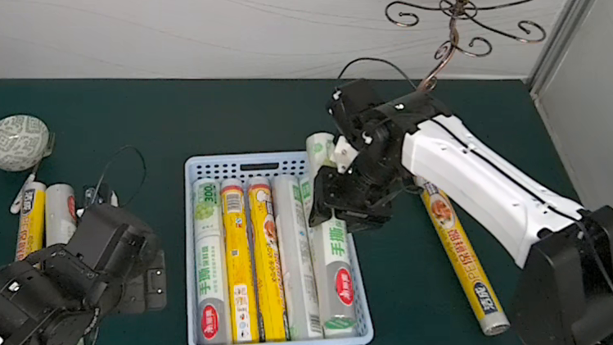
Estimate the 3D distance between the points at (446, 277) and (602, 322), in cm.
44.7
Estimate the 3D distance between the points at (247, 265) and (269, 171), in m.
0.182
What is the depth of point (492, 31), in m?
0.867
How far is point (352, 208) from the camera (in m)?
0.789
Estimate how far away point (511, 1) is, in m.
0.911
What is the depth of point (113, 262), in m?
0.564
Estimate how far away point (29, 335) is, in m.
0.477
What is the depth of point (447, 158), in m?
0.605
